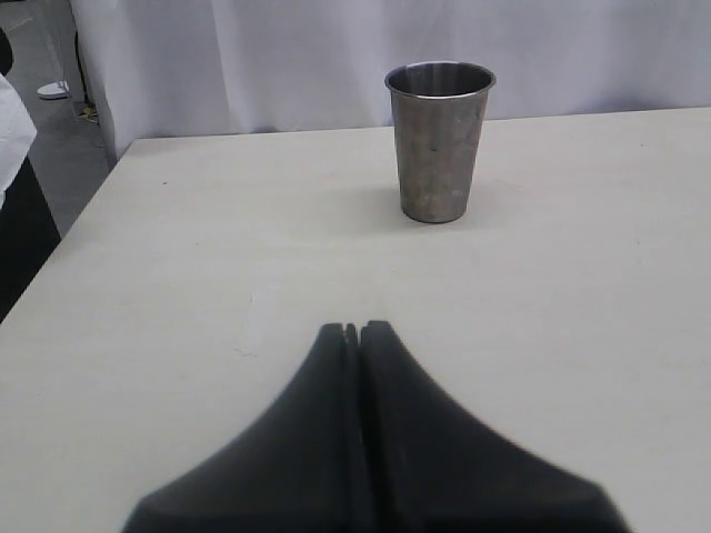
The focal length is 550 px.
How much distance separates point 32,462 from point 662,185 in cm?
55.0

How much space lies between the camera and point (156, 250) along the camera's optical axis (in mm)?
482

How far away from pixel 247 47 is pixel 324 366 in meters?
0.597

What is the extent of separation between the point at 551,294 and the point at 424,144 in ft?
0.513

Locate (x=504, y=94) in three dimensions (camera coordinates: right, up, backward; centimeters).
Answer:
(18.6, 18.1, -67.6)

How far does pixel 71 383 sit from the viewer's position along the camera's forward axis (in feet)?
1.179

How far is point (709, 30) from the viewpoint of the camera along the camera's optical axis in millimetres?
635

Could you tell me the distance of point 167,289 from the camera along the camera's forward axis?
436 millimetres

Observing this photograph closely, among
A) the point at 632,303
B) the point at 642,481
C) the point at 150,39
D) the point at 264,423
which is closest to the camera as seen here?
the point at 264,423

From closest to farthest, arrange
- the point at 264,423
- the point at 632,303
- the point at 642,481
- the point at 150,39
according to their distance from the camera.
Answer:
1. the point at 264,423
2. the point at 642,481
3. the point at 632,303
4. the point at 150,39

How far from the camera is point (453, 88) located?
1.638 ft

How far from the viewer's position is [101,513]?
285 millimetres

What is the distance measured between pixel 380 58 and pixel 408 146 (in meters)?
0.218

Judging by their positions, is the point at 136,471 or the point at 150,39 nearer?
the point at 136,471

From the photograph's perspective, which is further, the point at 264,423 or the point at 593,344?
the point at 593,344

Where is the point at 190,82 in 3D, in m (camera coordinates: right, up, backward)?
(-0.192, 0.187, -0.646)

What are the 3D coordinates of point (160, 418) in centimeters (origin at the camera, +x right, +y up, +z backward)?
(-11.7, -10.7, -33.4)

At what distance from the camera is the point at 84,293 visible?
17.19 inches

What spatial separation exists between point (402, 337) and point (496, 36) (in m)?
0.418

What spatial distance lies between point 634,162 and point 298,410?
1.907ft

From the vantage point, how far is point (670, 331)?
0.369m

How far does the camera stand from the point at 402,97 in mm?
444

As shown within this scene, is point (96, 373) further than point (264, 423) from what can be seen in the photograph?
Yes
